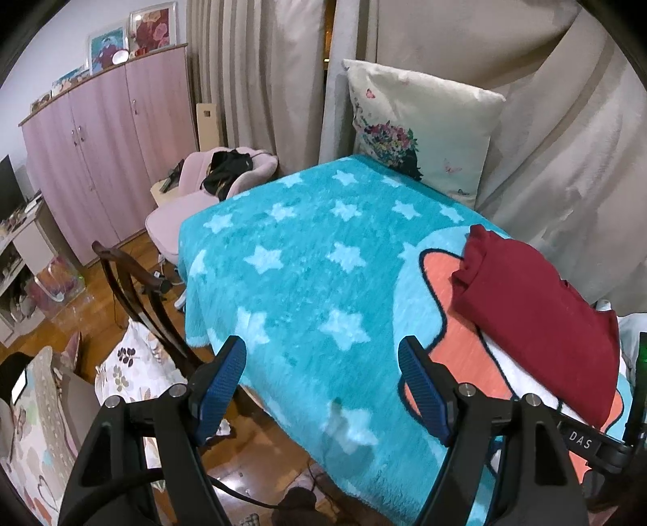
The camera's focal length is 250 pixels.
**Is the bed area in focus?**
Yes, reasonably sharp

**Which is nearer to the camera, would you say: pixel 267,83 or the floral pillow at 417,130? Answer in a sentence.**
Between the floral pillow at 417,130 and pixel 267,83, the nearer to the camera turns out to be the floral pillow at 417,130.

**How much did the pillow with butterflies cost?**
The photo doesn't show what the pillow cost, so I can't tell.

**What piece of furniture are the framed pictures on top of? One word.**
Wardrobe

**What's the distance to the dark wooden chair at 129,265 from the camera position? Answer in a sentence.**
The z-distance from the camera to the dark wooden chair at 129,265 is 39.3 cm.

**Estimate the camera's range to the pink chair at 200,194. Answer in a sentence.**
In camera coordinates, the pink chair at 200,194 has a depth of 102.8 cm.

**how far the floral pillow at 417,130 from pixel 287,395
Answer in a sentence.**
distance from the floral pillow at 417,130 to pixel 287,395 is roughly 48.5 cm

